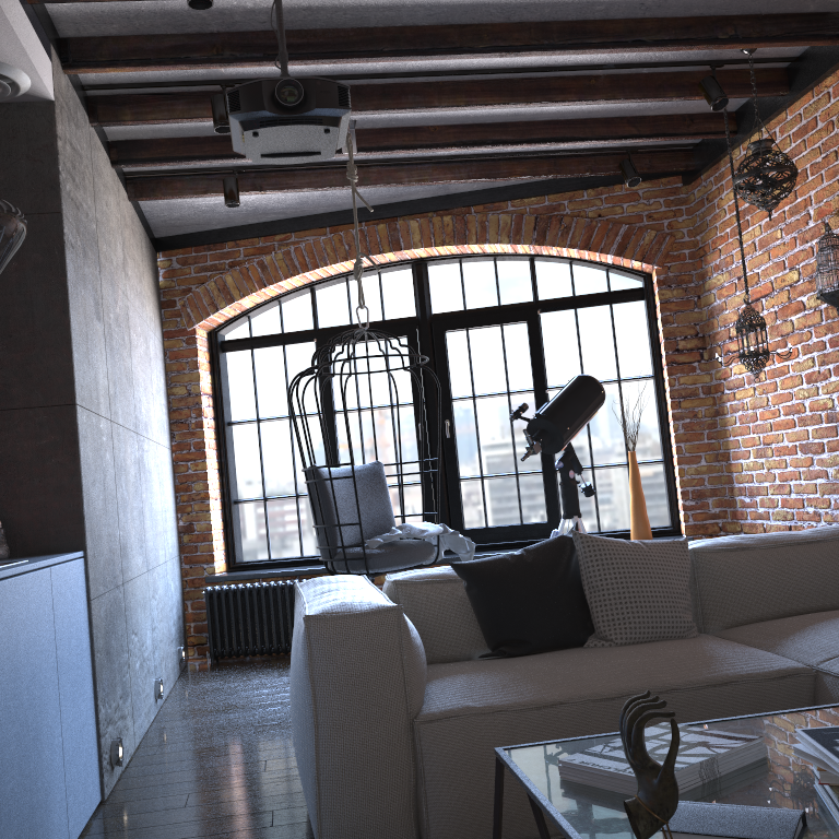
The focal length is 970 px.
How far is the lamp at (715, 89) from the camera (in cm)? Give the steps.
Edge pixels: (706, 76), (721, 111)
Real span ≈ 17.1 cm
Span in the image = √((721 − 706)² + (111 − 76)²) = 38 px
Depth = focal length × real span / span in the image = 970 × 17.1 / 38 = 436.5 cm
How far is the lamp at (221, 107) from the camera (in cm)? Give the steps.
Edge pixels: (222, 86), (227, 133)
Real span ≈ 19.7 cm
Span in the image = √((227 − 222)² + (133 − 86)²) = 47 px
Depth = focal length × real span / span in the image = 970 × 19.7 / 47 = 406.6 cm
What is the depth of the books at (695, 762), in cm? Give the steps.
Edge pixels: (560, 756), (766, 765)
Real span ≈ 36.8 cm
Span in the image = √((766 − 560)² + (765 − 756)²) = 206 px
Depth = focal length × real span / span in the image = 970 × 36.8 / 206 = 173.3 cm
